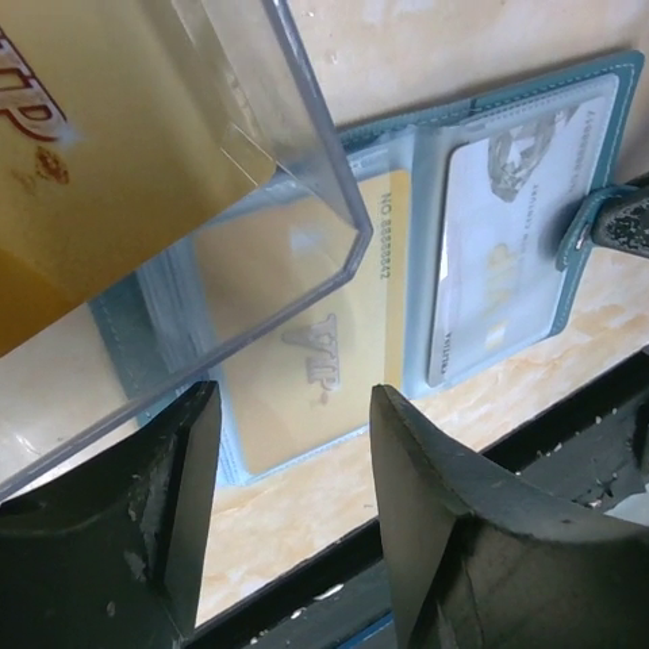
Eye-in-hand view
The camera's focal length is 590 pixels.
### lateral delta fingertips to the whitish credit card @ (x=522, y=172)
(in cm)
Right by 6.3 cm.

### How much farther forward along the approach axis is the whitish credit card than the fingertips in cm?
5.2 cm.

